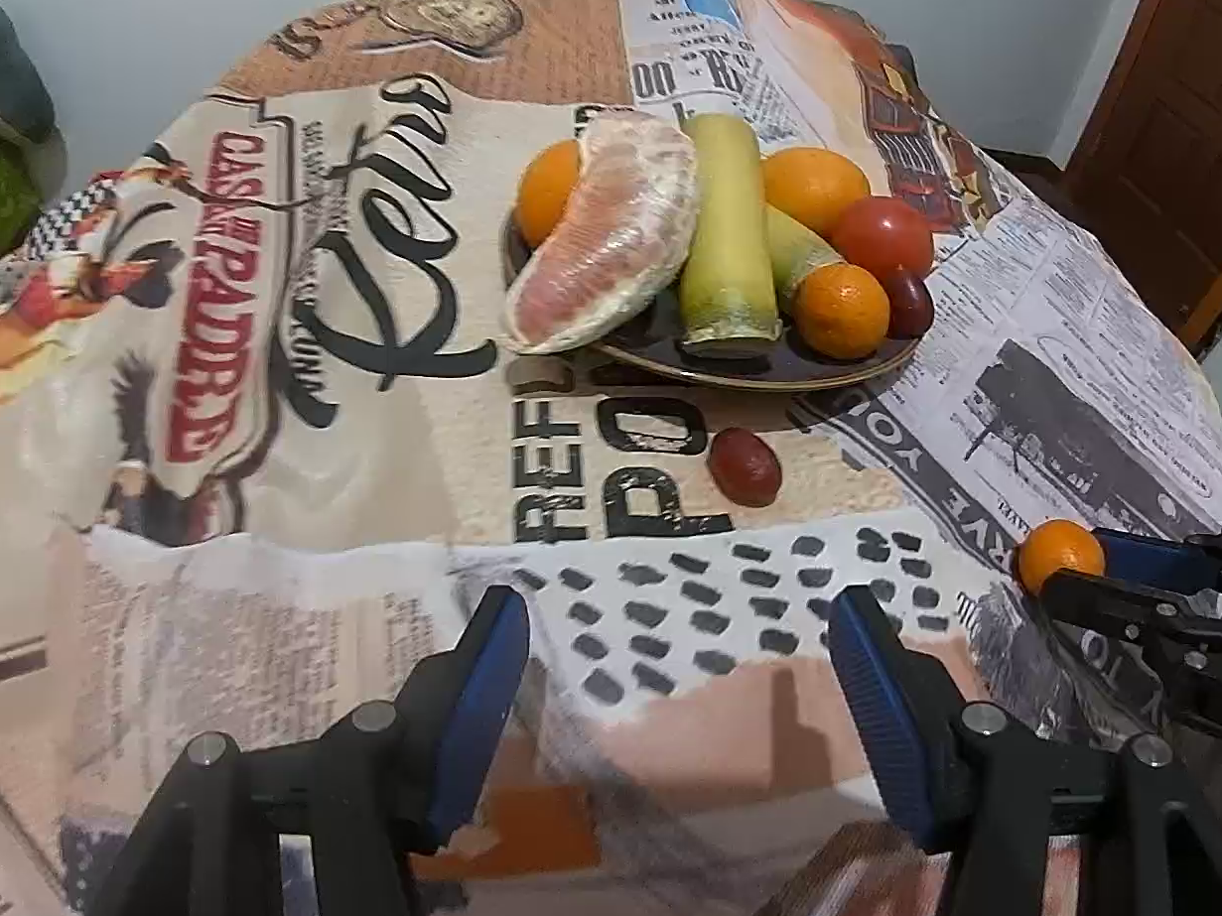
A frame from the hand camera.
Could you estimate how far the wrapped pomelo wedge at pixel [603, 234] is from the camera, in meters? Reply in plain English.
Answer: The z-distance from the camera to the wrapped pomelo wedge at pixel [603, 234] is 0.194 m.
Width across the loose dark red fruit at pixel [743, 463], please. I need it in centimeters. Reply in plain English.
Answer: In reality, the loose dark red fruit at pixel [743, 463] is 2.9 cm wide.
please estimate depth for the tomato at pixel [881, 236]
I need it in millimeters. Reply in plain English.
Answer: From the viewpoint of this photo, the tomato at pixel [881, 236] is 240 mm away.
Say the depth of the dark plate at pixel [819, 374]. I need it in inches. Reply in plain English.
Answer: The dark plate at pixel [819, 374] appears at a camera distance of 8.6 in.
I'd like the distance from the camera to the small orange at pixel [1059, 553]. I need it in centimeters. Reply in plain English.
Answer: The camera is separated from the small orange at pixel [1059, 553] by 18.2 cm.
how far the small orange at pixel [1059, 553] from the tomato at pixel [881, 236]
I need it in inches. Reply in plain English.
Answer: The distance from the small orange at pixel [1059, 553] to the tomato at pixel [881, 236] is 5.8 in.
